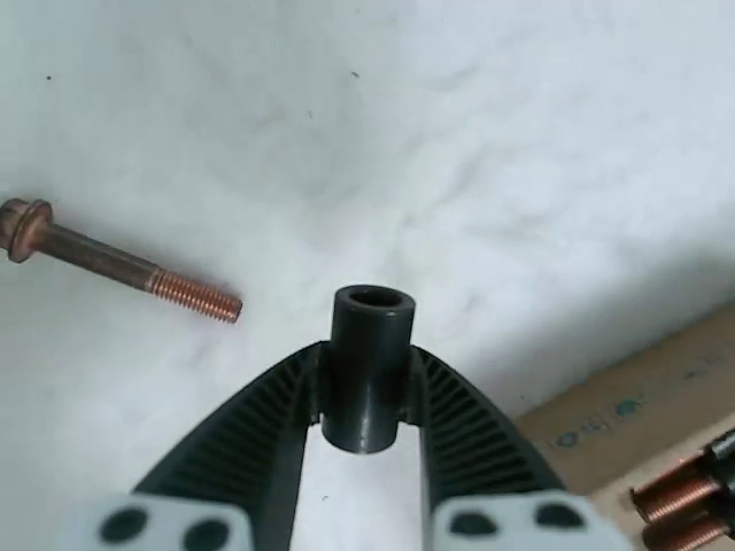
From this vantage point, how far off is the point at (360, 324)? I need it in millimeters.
The depth is 117 millimeters.
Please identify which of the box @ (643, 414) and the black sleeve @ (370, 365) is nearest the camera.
It looks like the black sleeve is nearer.
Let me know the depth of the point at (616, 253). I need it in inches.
7.5 inches or so.
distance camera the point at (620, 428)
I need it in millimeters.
The camera is 168 millimeters from the point at (620, 428).
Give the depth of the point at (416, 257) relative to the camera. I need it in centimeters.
Depth: 18.0 centimeters.
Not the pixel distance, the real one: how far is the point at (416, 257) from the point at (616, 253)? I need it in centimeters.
~7.4 centimeters
